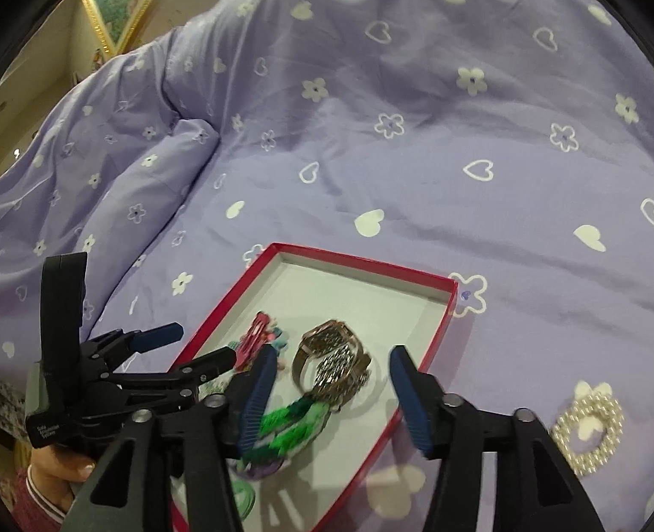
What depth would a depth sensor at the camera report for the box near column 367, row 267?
Approximately 232 mm.
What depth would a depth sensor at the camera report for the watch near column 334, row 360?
Approximately 183 mm.
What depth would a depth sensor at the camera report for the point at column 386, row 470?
Approximately 125 mm.
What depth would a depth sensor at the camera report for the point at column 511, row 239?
Approximately 192 mm.
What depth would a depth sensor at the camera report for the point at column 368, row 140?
Approximately 338 mm.
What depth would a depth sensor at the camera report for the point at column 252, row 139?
Approximately 479 mm.
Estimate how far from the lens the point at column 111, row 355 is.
Approximately 150 mm.
